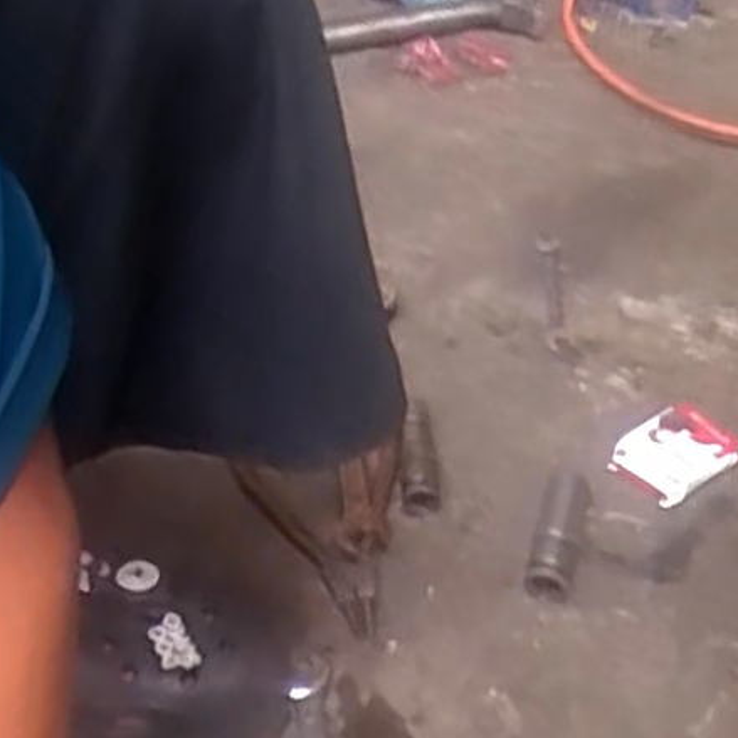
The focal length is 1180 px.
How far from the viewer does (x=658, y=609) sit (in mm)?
639

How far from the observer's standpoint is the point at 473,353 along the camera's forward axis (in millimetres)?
787

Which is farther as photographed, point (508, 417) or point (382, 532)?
point (508, 417)

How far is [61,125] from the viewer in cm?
30.7

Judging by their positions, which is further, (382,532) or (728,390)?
(728,390)

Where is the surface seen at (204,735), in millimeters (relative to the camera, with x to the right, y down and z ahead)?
(-77, 171, 559)

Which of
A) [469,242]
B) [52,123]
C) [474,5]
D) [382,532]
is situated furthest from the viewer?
[474,5]

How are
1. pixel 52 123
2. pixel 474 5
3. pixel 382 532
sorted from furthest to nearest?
pixel 474 5, pixel 382 532, pixel 52 123

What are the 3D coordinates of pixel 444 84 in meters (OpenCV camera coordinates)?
(0.068, -0.257, 1.063)

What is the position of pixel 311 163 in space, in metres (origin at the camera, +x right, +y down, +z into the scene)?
(-0.016, -0.059, 0.340)

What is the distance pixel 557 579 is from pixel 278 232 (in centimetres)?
34.4

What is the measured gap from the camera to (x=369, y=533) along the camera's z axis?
0.651 metres

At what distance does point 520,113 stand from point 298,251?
70.2 cm

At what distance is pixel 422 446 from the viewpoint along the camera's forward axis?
710 millimetres

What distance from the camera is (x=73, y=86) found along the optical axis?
0.986ft

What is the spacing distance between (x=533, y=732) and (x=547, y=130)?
1.878 feet

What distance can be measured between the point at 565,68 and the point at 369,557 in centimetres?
58.4

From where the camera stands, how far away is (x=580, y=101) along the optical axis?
1030 mm

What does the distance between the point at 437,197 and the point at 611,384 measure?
0.738ft

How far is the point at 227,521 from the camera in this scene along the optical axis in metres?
0.682

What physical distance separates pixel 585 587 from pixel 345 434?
0.997 ft

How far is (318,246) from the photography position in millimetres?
355

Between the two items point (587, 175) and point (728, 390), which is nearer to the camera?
point (728, 390)
